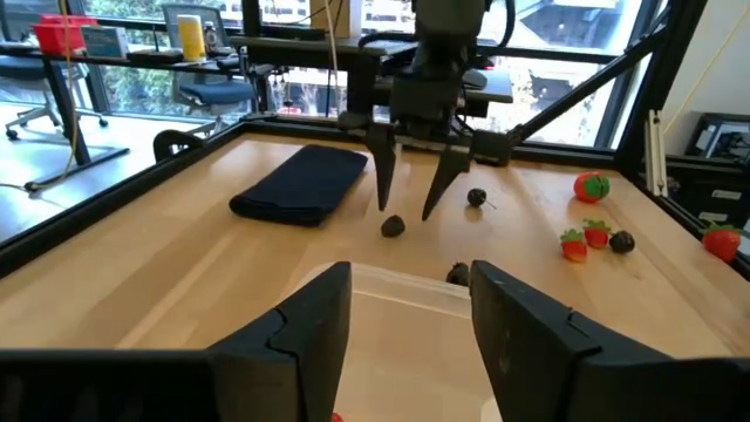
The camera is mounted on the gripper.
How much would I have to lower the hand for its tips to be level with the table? The tips are 16.8 cm up.
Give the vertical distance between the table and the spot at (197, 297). Its height is 0.0 cm.
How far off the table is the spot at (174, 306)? Its height is 0.0 cm.
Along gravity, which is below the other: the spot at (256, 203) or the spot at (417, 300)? It's the spot at (256, 203).
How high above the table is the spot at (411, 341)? It's 1.5 cm up.
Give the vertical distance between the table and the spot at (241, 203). It's 1.6 cm up.
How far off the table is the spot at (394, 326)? Its height is 2.9 cm.
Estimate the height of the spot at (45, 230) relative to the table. Its height is 1.6 cm.
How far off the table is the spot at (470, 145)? It's 12.1 cm up.
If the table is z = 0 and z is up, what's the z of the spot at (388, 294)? Its height is 6.3 cm.
